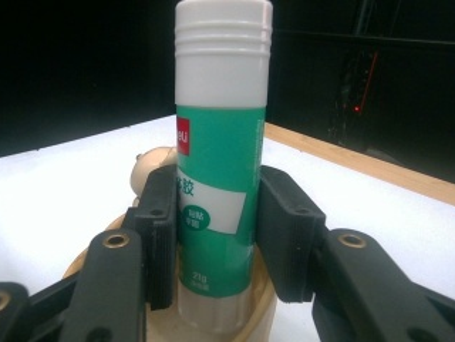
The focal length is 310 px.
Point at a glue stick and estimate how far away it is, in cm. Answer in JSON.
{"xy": [222, 26], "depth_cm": 7.1}
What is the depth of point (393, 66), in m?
1.607
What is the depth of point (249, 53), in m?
0.074
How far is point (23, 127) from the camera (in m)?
0.807
